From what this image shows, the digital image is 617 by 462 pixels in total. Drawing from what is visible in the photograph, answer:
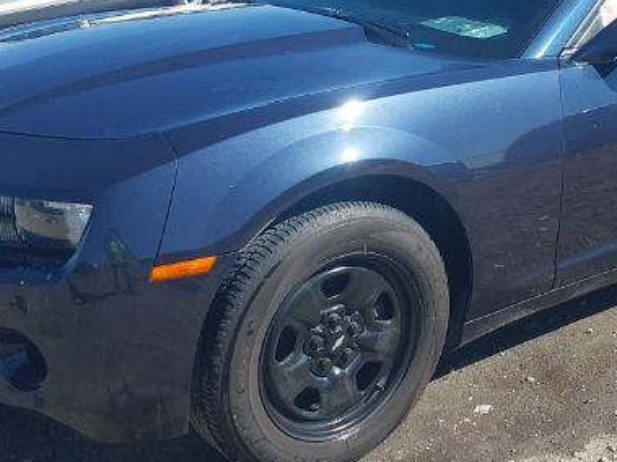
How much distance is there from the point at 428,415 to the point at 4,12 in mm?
6697

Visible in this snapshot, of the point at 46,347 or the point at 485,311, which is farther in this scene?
the point at 485,311

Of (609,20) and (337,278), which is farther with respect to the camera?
(609,20)

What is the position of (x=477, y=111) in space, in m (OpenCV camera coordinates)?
(0.51, -0.36, 3.31)

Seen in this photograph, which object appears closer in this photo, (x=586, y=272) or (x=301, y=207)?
(x=301, y=207)

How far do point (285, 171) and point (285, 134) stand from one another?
111mm

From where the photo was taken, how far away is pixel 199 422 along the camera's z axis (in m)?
3.05

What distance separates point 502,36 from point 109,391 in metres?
1.69

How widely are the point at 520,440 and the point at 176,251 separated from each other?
1343 mm

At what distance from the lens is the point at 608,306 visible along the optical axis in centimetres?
442

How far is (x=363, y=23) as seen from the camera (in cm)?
384

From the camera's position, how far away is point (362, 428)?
3.31 meters

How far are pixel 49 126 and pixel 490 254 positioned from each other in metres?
1.35

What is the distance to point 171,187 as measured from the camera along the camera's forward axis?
2.84 m

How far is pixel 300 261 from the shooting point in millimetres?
2965

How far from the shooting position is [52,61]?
3.53 meters

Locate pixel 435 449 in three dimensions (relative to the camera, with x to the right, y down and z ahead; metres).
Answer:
(0.39, 0.68, 3.46)

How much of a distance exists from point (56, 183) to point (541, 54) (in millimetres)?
1585

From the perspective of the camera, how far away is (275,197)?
9.61 feet

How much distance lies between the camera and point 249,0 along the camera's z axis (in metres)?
4.39

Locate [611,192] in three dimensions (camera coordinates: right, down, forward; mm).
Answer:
(1022, -127, 3670)
